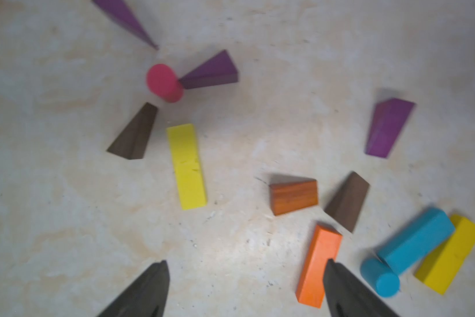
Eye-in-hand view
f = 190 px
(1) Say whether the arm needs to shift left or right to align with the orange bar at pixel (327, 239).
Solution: right
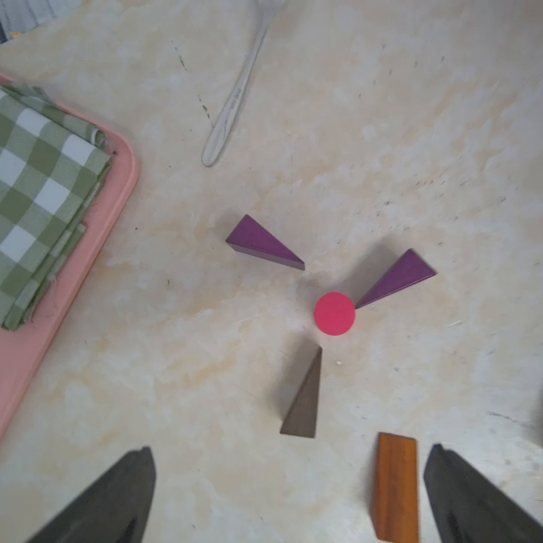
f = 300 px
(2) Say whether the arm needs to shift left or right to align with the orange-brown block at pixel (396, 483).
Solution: right
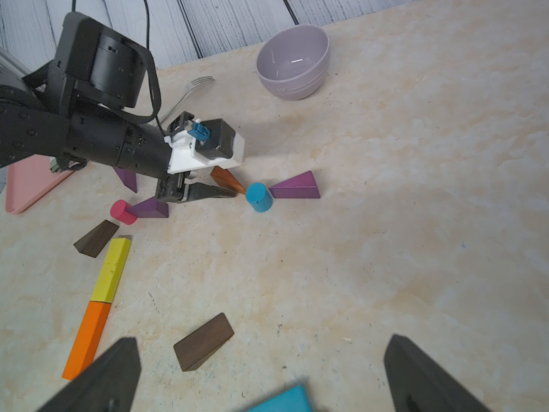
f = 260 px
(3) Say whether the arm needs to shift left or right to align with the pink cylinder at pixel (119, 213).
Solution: left
